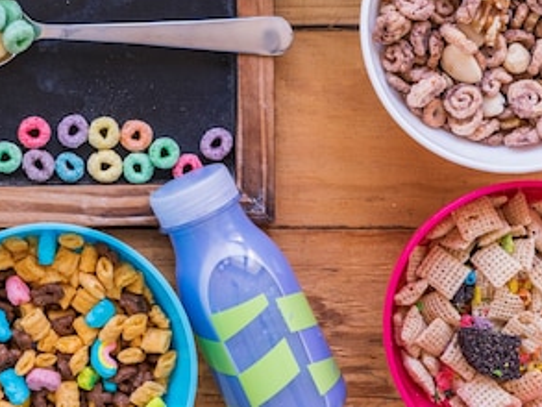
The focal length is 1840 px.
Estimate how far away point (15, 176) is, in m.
0.86
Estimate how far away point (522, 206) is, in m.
0.83
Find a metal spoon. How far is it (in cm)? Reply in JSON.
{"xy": [115, 32], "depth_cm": 85.2}
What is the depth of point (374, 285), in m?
0.87
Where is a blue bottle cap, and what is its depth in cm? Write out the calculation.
Location: (193, 197)
Opposite edges: (154, 213), (234, 178)
Size in pixels = sqrt((234 - 154)**2 + (213 - 178)**2) = 87 px
True size ~ 3.9 cm
Distance from the camera = focal length * true size / size in pixels = 1840 * 3.9 / 87 = 82.5 cm
